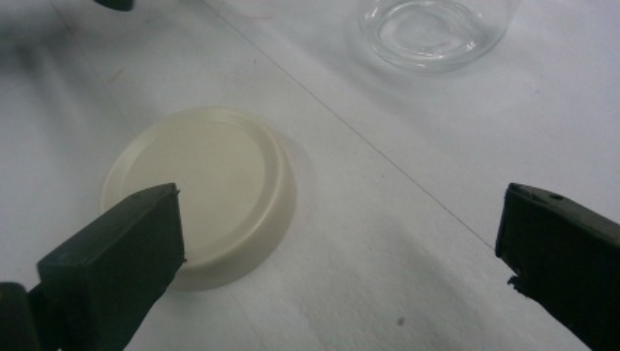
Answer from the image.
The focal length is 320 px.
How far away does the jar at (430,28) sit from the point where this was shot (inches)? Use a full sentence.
The jar at (430,28) appears at a camera distance of 7.8 inches.

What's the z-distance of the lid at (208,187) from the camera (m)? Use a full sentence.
The lid at (208,187) sits 0.132 meters from the camera.

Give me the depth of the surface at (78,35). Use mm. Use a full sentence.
The estimated depth of the surface at (78,35) from the camera is 231 millimeters.

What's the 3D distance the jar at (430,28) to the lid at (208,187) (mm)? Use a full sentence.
The actual distance between the jar at (430,28) and the lid at (208,187) is close to 167 millimeters.

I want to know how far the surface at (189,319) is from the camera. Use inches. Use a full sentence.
The distance from the camera to the surface at (189,319) is 4.9 inches.

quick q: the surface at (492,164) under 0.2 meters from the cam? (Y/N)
Y

